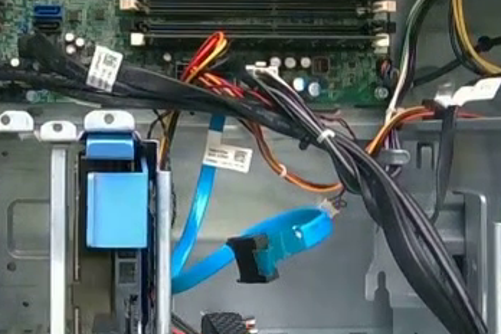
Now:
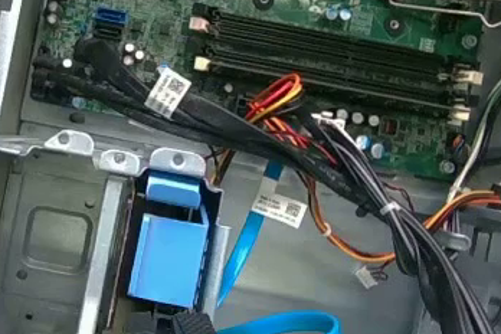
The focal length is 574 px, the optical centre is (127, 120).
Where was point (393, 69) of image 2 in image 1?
[315, 12]
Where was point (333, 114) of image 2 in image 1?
[266, 63]
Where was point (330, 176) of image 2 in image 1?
[268, 118]
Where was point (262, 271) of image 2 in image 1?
[236, 221]
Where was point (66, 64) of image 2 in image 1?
[14, 62]
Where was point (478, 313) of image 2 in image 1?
[419, 216]
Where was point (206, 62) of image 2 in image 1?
[141, 37]
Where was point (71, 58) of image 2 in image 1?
[17, 56]
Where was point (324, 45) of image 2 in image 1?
[248, 2]
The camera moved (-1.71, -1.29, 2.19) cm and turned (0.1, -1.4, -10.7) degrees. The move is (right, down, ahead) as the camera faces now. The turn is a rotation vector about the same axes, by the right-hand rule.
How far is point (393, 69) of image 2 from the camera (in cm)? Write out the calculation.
Same point in image 1: (315, 12)
Lens distortion: small
With the camera's turn undone = (315, 12) rotated by (-0.1, 1.4, 10.7) degrees = (347, 50)
Shift in x = 347 - 393 = -46 px
Pixels from centre = 347 - 127 = 220 px
Depth = (focal length × move right - pixels from centre × move ahead) / shift = (574 × (-1.71) - 220 × 2.19) / (-46) = (-981.54 - 481.8) / (-46) = -1463.34 / (-46) = 31.8 cm
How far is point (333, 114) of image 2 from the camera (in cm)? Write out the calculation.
Same point in image 1: (266, 63)
Lens distortion: small
With the camera's turn undone = (266, 63) rotated by (-0.1, 1.4, 10.7) degrees = (289, 92)
Shift in x = 289 - 333 = -44 px
Pixels from centre = 289 - 127 = 162 px
Depth = (focal length × move right - pixels from centre × move ahead) / shift = (574 × (-1.71) - 162 × 2.19) / (-44) = (-981.54 - 354.78) / (-44) = -1336.32 / (-44) = 30.4 cm
